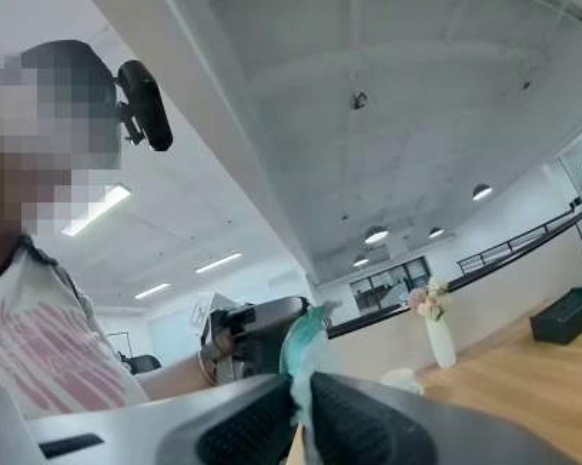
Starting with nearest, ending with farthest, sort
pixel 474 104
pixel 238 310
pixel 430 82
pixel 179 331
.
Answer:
pixel 238 310, pixel 430 82, pixel 474 104, pixel 179 331

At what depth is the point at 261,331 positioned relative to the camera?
0.737 ft

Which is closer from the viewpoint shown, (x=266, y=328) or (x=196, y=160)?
(x=266, y=328)

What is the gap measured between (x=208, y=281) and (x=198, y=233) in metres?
2.18

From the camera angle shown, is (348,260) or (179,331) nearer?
(179,331)

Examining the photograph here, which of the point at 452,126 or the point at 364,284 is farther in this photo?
the point at 364,284

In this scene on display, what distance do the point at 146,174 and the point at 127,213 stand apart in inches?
36.34

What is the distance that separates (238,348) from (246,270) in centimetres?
573.4

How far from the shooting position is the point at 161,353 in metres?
4.58

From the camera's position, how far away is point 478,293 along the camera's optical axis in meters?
0.66

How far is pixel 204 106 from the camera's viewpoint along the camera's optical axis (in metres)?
0.97

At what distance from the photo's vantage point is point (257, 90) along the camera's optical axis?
2346 millimetres

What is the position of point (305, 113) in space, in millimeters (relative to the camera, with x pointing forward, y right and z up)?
(2784, 190, 1620)

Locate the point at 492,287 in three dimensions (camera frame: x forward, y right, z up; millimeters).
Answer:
(649, 822, -194)

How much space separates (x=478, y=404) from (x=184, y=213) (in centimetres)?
418.4

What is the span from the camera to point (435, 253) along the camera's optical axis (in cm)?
599.1

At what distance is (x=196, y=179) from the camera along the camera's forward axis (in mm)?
3154

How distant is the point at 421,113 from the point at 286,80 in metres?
2.33

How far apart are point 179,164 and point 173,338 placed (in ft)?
14.17

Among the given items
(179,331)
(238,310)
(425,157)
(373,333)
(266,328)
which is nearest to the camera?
(266,328)

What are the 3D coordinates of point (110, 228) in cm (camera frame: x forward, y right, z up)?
(323.7, -320.9, 16.6)

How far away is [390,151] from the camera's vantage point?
12.362ft

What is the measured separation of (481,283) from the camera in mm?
666
